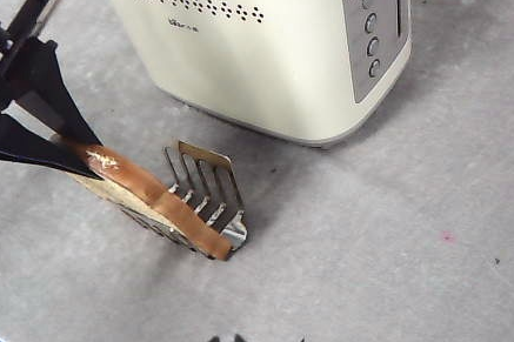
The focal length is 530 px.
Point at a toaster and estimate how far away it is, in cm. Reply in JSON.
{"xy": [292, 54], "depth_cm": 37.6}
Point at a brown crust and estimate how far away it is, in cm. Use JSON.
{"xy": [117, 169], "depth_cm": 33.9}
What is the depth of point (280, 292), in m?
0.412
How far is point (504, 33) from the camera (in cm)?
47.5
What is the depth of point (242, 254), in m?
0.439
